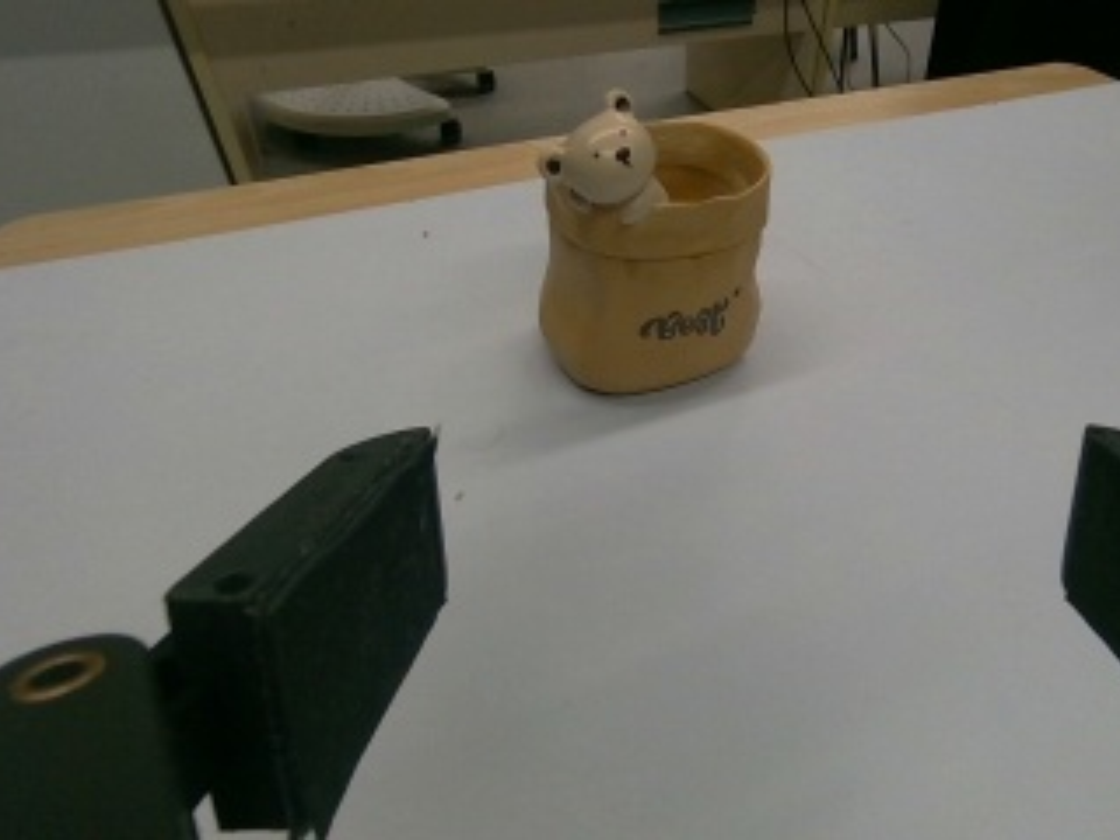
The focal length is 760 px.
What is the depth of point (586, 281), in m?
0.260
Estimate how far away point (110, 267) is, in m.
0.340
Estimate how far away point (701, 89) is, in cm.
203.9
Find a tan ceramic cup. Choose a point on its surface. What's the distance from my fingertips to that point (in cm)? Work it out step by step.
Where the fingertips would meet: at (741, 470), depth ≈ 11.4 cm
Tan ceramic cup: at (652, 281), depth ≈ 25.5 cm
Ahead = object depth − fingertip depth = 25.5 − 11.4 = 14.1 cm
Right of the fingertips ≈ -1.8 cm
Down from the fingertips ≈ -5.4 cm
Straight-line distance = √(ahead² + right² + down²) = √(14.1² + (-1.8)² + (-5.4)²) = 15.2 cm
